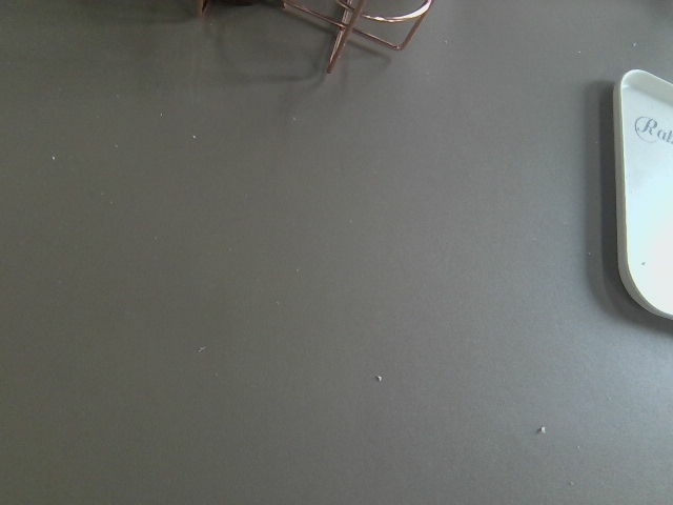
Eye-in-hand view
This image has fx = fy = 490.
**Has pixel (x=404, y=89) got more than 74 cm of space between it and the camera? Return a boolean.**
false

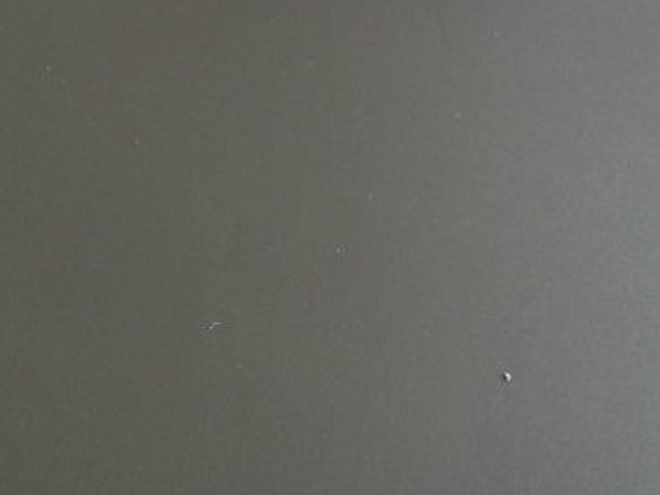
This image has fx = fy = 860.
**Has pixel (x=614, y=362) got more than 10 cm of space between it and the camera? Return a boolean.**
true

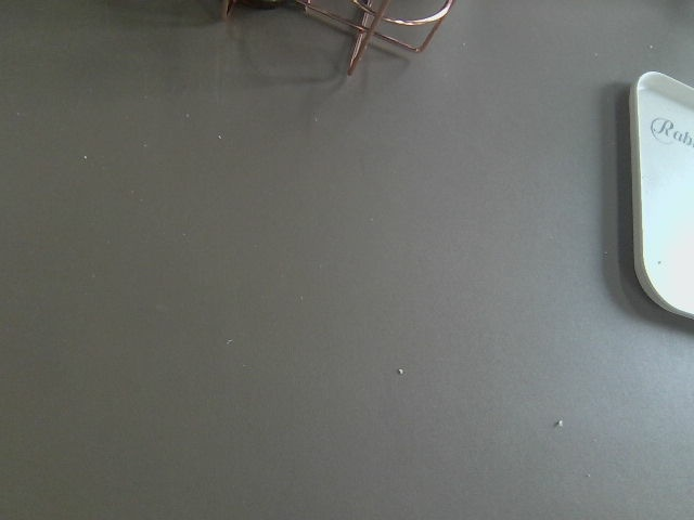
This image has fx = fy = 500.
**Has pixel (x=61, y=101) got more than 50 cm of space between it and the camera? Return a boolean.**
false

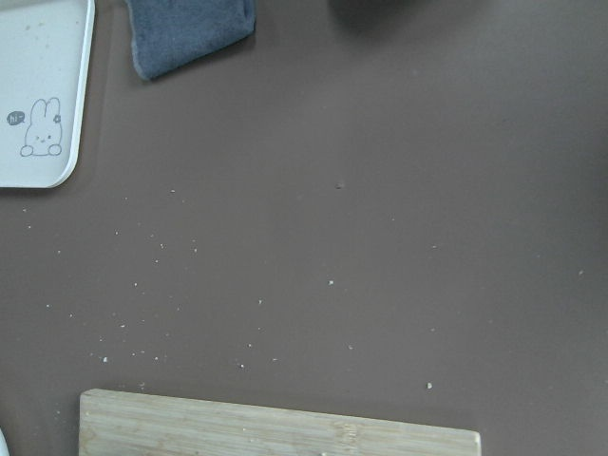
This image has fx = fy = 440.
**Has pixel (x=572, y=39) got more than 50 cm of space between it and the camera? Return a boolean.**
false

